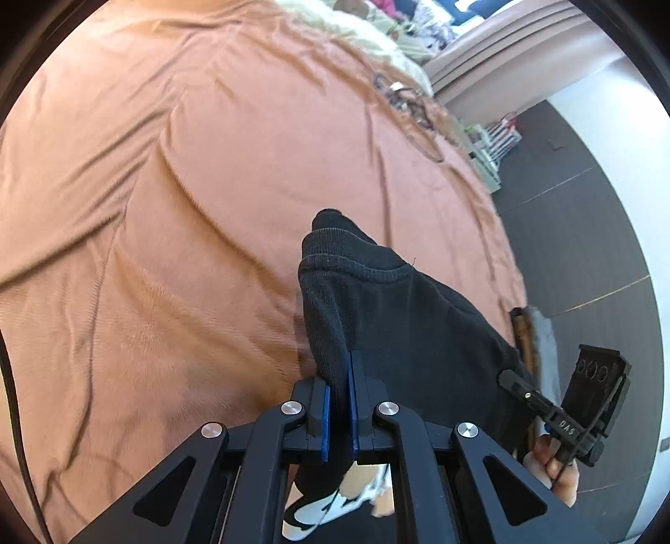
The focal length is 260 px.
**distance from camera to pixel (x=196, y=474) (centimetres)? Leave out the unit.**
5

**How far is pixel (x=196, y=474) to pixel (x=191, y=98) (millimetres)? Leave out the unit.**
286

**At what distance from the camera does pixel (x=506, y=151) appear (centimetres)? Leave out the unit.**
124

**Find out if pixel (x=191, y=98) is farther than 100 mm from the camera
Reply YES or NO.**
YES.

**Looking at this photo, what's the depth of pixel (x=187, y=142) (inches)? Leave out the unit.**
6

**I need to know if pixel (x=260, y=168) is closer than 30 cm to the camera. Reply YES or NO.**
YES.

